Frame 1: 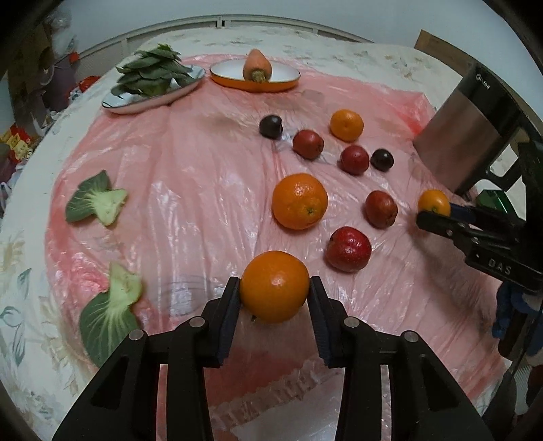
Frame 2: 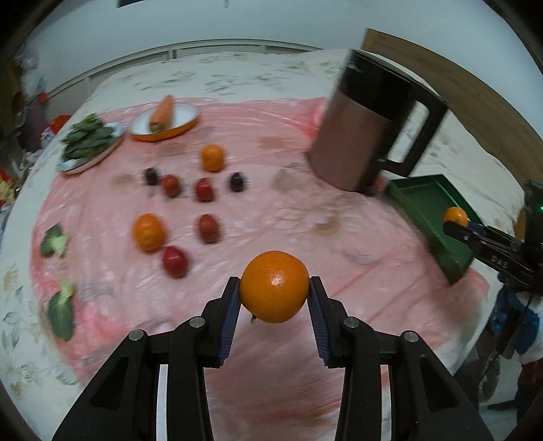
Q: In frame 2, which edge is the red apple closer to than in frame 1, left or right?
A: left
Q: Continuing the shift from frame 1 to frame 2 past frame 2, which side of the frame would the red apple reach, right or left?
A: left
